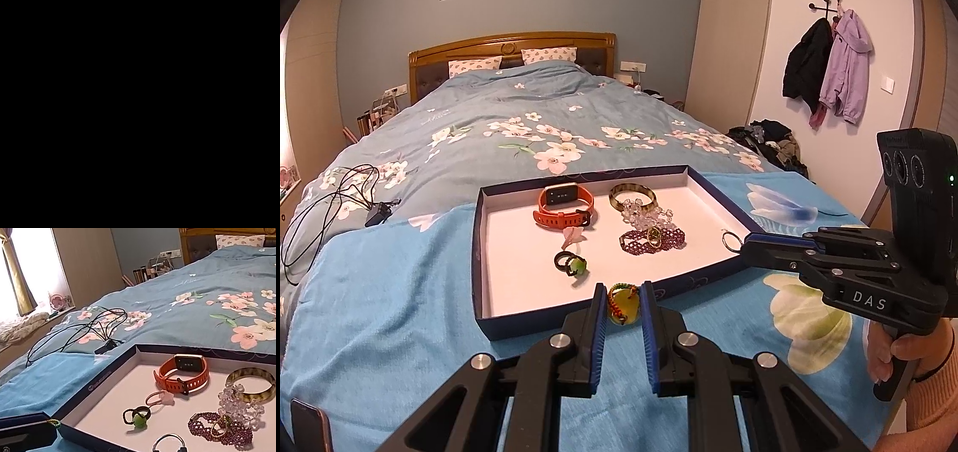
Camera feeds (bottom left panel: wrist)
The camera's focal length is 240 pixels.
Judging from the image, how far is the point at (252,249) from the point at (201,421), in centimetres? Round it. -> 187 centimetres
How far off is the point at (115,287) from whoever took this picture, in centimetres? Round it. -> 299 centimetres
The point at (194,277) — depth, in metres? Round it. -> 1.41 metres
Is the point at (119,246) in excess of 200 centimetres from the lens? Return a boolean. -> True
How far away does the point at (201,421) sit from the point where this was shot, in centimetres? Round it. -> 24 centimetres
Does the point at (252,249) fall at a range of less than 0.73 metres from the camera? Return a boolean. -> False
